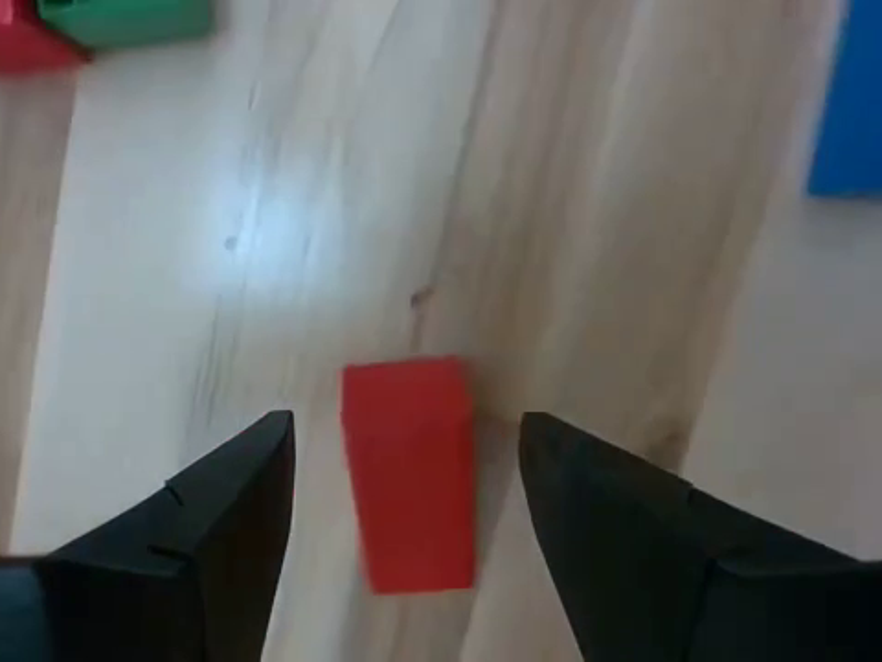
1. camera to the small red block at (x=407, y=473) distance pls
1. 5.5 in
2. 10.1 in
1. 5.5 in
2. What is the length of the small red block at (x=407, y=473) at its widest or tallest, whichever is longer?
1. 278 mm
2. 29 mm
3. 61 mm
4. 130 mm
3. 61 mm
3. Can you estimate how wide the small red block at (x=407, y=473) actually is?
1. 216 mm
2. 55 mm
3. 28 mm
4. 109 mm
3. 28 mm
